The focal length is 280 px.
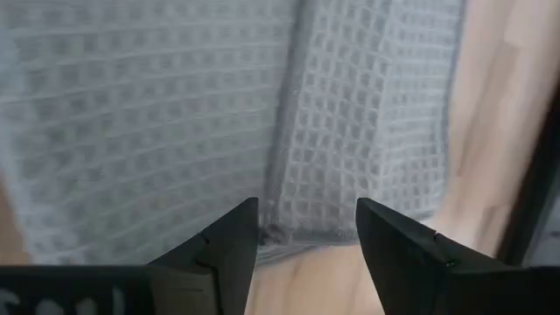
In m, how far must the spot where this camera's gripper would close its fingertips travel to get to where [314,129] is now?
0.03

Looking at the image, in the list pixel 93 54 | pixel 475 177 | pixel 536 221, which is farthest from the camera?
pixel 536 221

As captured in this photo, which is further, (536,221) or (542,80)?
(536,221)

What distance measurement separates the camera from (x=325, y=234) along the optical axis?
0.14 metres

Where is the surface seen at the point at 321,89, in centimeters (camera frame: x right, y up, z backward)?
(1.7, 2.9, -12.0)

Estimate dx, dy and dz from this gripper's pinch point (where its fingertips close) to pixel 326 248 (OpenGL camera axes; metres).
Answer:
(0.014, -0.029, -0.042)

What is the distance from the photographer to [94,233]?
3.66 inches

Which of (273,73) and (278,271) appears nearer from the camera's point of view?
(273,73)

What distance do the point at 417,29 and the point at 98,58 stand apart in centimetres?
14.0

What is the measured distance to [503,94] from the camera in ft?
0.63

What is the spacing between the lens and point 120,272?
3.4 centimetres

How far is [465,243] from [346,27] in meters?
0.20

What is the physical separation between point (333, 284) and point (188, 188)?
0.10 m

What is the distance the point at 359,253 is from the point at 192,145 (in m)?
0.12

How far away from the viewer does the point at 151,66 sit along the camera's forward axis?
90 millimetres

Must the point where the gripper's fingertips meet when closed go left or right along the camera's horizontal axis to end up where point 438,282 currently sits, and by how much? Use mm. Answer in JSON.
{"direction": "right", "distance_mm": 23}

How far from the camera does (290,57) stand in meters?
0.11

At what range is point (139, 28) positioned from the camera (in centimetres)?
8.6

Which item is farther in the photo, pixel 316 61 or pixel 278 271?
pixel 278 271

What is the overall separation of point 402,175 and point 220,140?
107 mm

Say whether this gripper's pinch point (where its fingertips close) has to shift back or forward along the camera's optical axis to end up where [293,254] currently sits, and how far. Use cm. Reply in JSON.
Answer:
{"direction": "forward", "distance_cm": 3.2}

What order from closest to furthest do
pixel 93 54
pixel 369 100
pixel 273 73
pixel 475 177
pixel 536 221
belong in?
pixel 93 54
pixel 273 73
pixel 369 100
pixel 475 177
pixel 536 221

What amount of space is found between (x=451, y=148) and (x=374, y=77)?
0.09 metres

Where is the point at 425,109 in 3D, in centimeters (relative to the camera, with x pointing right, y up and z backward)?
(8.1, 2.8, -15.8)

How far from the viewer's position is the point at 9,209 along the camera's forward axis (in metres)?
0.09

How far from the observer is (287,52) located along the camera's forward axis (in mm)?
111

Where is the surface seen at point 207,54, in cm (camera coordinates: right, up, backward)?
(-2.5, 3.6, -9.8)
